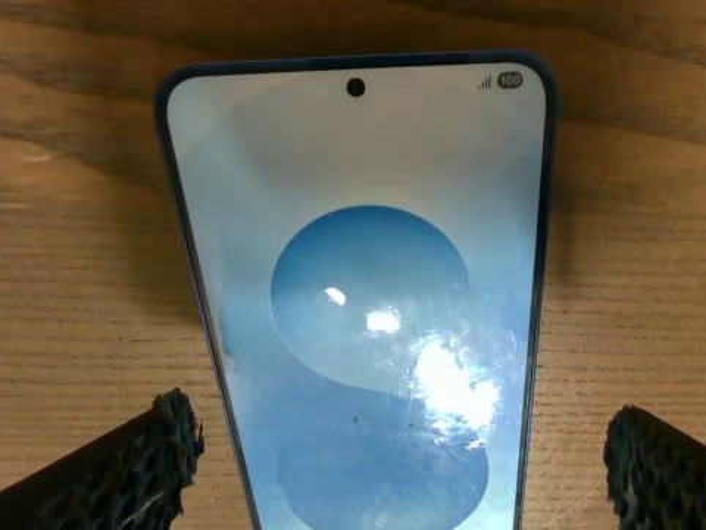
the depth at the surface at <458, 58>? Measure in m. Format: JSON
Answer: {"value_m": 0.087}
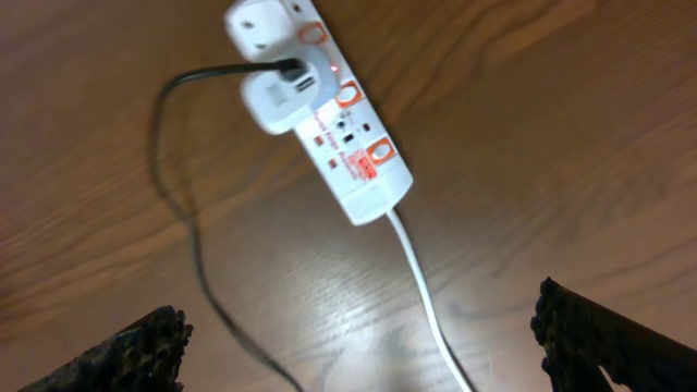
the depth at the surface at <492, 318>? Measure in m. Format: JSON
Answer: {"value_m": 0.347}
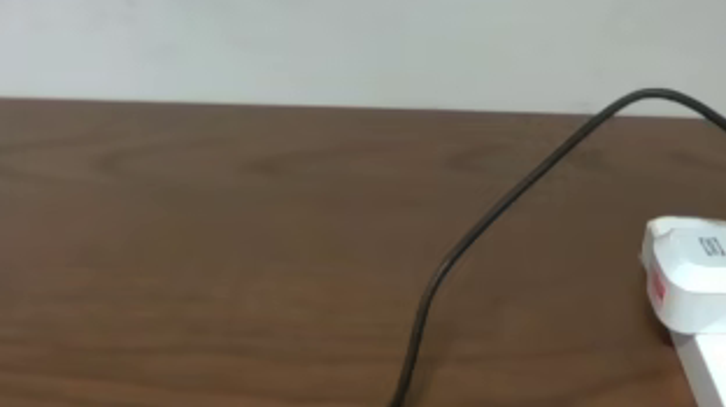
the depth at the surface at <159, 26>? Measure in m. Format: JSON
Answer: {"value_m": 0.618}
